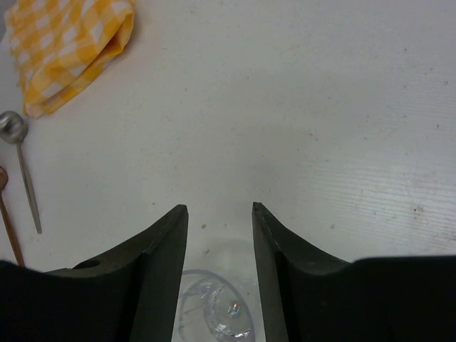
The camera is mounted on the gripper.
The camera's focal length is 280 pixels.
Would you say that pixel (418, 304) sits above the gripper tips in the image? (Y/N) N.
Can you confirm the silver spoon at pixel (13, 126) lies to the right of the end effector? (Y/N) N
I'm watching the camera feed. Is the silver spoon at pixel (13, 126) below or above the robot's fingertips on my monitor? Above.
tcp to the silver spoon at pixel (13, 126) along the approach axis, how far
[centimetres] About 24.8 centimetres.
